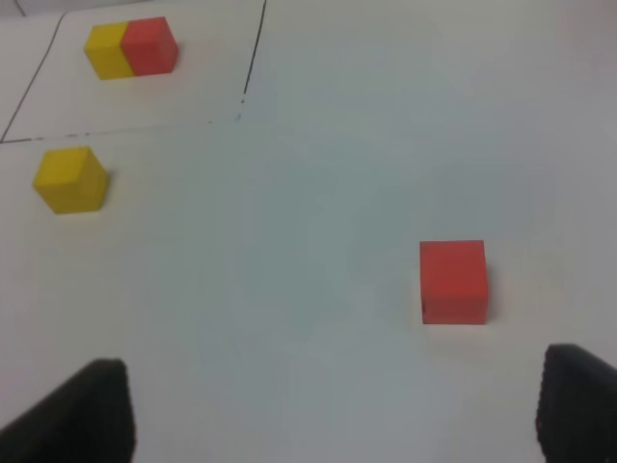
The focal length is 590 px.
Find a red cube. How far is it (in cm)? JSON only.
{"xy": [454, 281], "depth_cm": 35.3}
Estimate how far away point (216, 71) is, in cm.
57.9
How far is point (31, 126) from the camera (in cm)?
56.8
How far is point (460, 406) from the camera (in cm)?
34.1
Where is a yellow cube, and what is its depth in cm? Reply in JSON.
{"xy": [70, 179], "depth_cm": 46.0}
